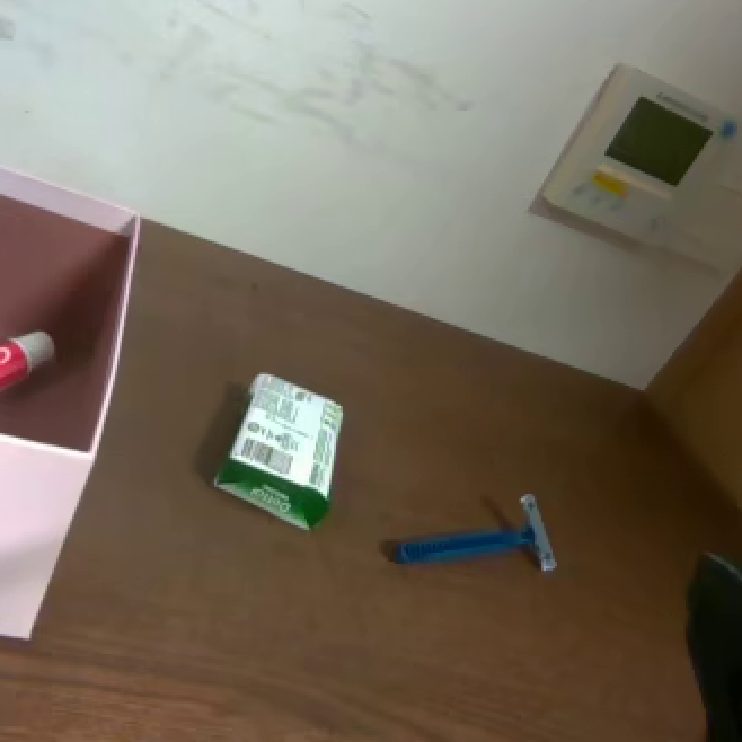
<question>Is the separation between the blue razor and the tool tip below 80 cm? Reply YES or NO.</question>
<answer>YES</answer>
